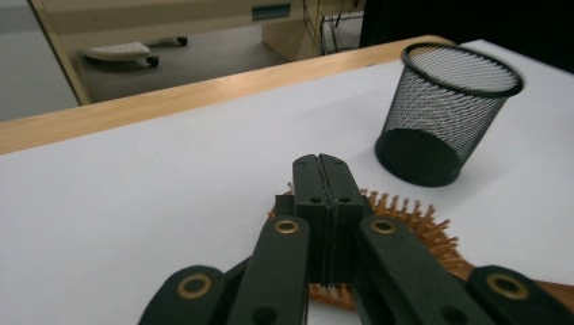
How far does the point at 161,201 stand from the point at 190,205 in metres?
0.023

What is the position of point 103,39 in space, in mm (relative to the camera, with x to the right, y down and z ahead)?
(-725, -484, 1148)

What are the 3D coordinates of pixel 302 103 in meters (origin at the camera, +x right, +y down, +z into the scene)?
(0.018, -0.072, 0.356)

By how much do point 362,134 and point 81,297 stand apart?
0.894 feet

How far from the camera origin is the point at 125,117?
1.125ft

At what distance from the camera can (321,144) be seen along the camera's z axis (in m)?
0.301

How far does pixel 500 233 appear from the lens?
23.0cm

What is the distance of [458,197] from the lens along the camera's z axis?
25.7 centimetres

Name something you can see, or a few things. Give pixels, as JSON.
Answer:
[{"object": "wooden paddle hairbrush", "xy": [406, 217]}, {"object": "empty black mesh cup", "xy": [444, 113]}]

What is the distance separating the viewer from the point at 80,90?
1.177 m

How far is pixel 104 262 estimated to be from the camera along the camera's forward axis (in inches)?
7.58

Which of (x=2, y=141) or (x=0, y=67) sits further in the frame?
(x=0, y=67)

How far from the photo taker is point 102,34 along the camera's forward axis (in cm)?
113.5

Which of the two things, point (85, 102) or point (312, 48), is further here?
point (312, 48)

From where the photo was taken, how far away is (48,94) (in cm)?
112.3

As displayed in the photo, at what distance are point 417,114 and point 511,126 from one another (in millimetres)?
203

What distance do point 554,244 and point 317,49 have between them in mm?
1643

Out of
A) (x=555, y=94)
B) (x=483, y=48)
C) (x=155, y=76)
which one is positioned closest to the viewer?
(x=555, y=94)
